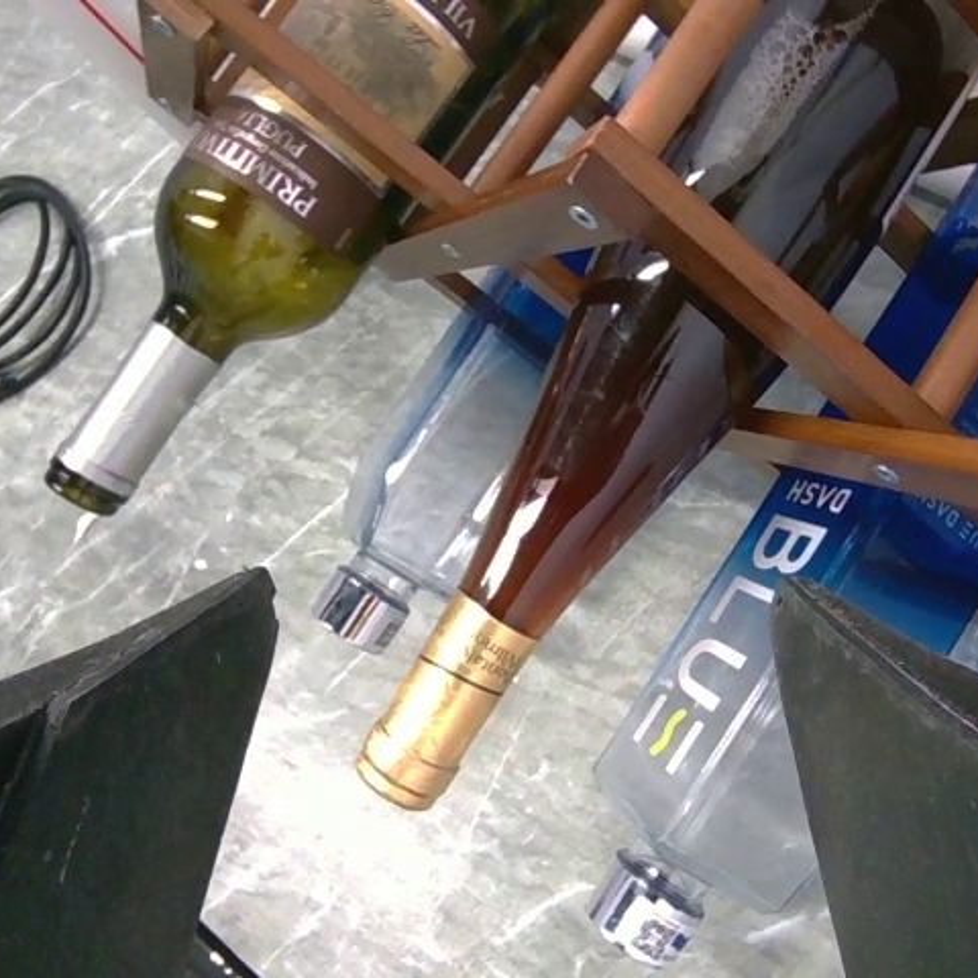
**When the chrome bottle cap @ (359, 610) is pulled away from the gold-foiled bottle @ (803, 141), which side of the chrome bottle cap @ (359, 610) goes last, left or right?**
right

**From the camera's view, would pushing the gold-foiled bottle @ (803, 141) on its left side make it slide toward the chrome bottle cap @ (359, 610)?**
no

